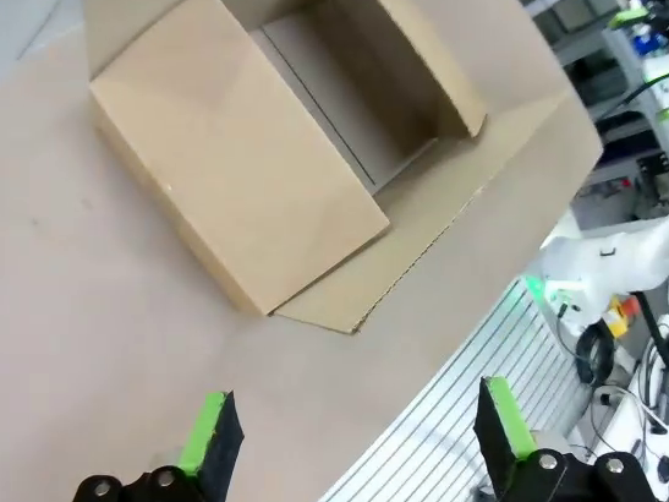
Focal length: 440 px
How far does the camera sit from the surface at <615, 398>? A rough figure will do. 857 millimetres.
Quick one: depth of the surface at <499, 265>? A rough figure will do. 609 millimetres.
Compute the depth of the surface at <108, 217> in camera coordinates. A rough figure will do. 395 millimetres.
